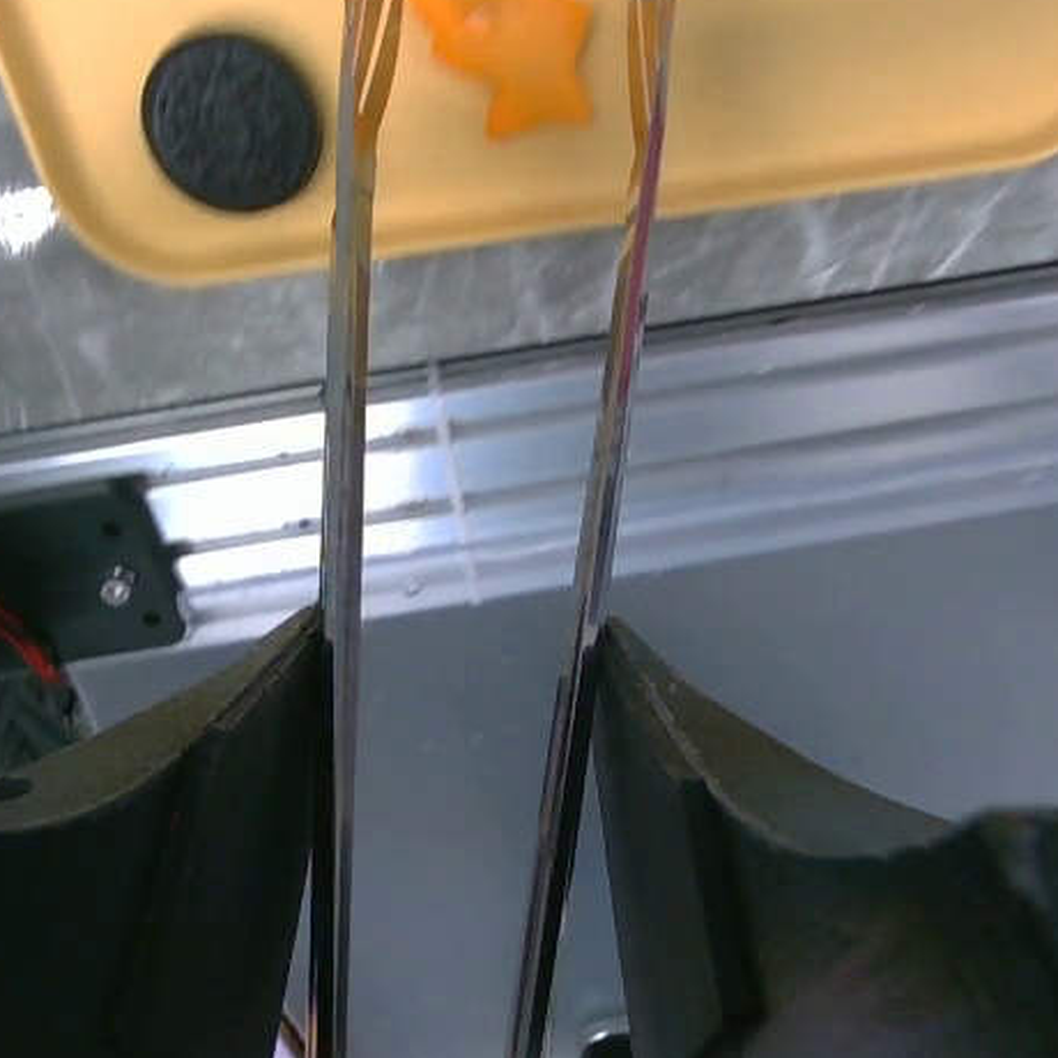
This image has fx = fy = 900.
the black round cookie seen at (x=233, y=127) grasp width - 1.8 in
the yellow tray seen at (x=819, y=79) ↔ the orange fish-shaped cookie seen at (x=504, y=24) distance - 3.7 in
